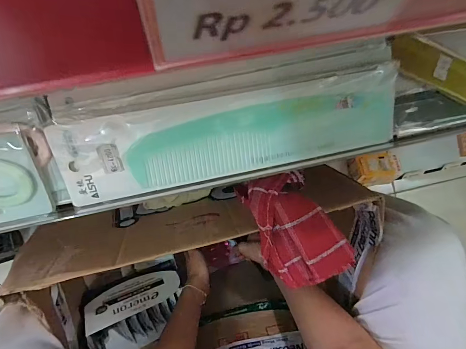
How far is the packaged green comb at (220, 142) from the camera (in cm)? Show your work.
Endpoints: (57, 166), (392, 102)
Real size ≈ 25.9 cm
Apparent size = √((392 - 57)² + (166 - 102)²) = 341 px
Focal length ≈ 310 px
Distance from the camera = focal length × real size / apparent size = 310 × 25.9 / 341 = 23.5 cm
